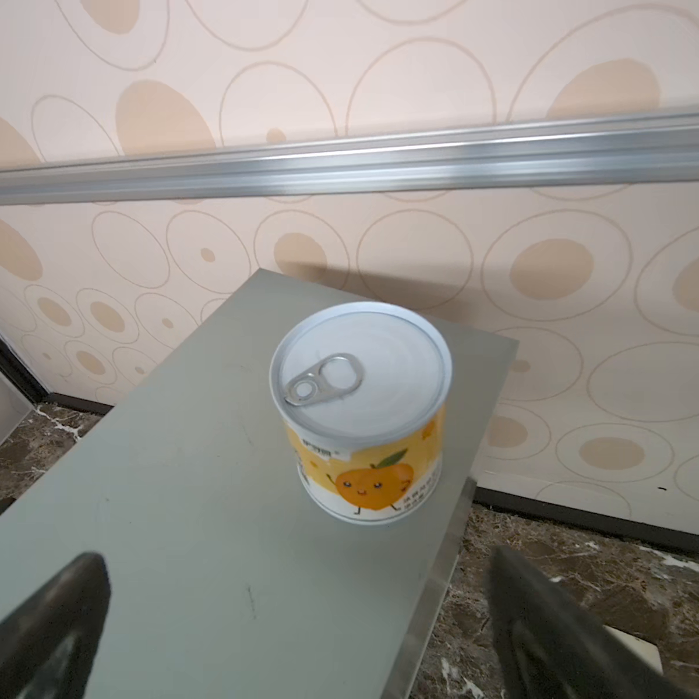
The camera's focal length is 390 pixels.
Where is the silver-lidded can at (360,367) relative to my fingertips, in my own frame in mm? Roughly is fine. Leave out the unit. Count right and down and forward as positive.
29, -5, 82
